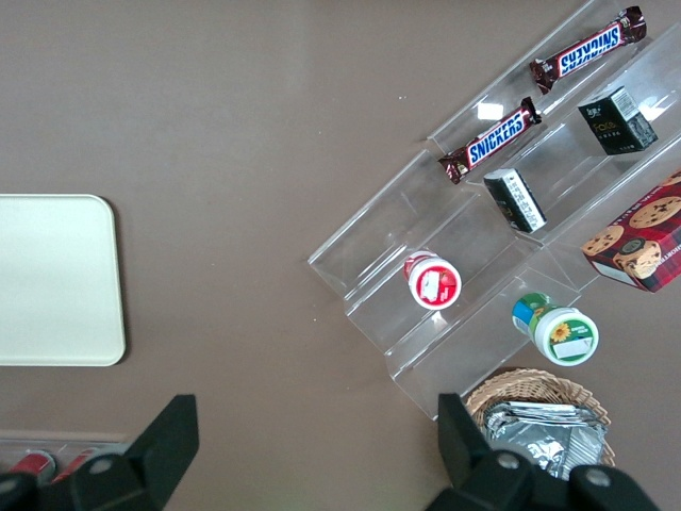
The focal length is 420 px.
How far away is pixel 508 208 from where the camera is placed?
17.91 inches

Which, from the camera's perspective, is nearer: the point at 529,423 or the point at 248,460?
the point at 529,423

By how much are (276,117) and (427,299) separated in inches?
13.39

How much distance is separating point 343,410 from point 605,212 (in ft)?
1.573

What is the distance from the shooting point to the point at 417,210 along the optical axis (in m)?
0.605

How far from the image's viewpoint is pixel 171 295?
0.630 m

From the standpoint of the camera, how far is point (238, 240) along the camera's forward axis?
0.616 metres

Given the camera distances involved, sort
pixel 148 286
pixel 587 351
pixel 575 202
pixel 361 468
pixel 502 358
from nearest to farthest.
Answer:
pixel 587 351 < pixel 502 358 < pixel 575 202 < pixel 148 286 < pixel 361 468

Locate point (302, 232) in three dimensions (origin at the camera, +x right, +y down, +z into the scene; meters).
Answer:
(-0.064, -0.029, 0.613)

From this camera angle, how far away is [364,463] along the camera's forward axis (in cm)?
67.1

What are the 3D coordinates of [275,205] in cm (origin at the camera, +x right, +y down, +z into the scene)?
(-10.3, -6.7, 60.7)

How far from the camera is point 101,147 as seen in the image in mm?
596

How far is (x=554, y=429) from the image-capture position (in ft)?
1.932

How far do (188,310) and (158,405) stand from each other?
0.164 metres

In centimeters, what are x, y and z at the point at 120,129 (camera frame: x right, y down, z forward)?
(-31.5, -17.2, 59.2)

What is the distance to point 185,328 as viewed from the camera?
638mm

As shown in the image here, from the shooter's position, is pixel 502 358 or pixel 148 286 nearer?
pixel 502 358

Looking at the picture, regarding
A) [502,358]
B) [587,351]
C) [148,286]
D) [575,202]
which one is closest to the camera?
[587,351]

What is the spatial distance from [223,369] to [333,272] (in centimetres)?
22.9

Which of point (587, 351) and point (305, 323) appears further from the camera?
point (305, 323)

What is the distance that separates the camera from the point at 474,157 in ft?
1.672

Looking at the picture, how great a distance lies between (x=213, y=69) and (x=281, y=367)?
1.439ft

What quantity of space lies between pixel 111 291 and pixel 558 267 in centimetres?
62.5
